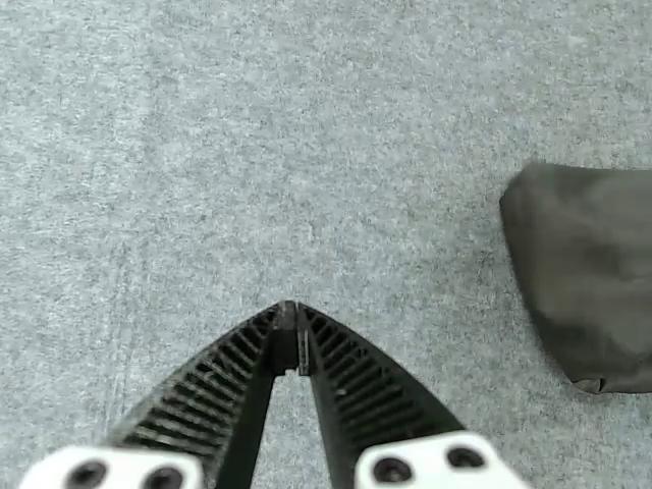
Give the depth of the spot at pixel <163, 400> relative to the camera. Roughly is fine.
approximately 9 centimeters

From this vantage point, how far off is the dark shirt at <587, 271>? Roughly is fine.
approximately 33 centimeters

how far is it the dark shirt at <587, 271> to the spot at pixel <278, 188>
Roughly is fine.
approximately 23 centimeters

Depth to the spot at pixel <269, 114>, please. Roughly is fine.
approximately 36 centimeters

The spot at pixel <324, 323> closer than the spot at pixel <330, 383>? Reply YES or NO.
NO

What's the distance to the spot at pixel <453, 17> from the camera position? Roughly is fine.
approximately 38 centimeters

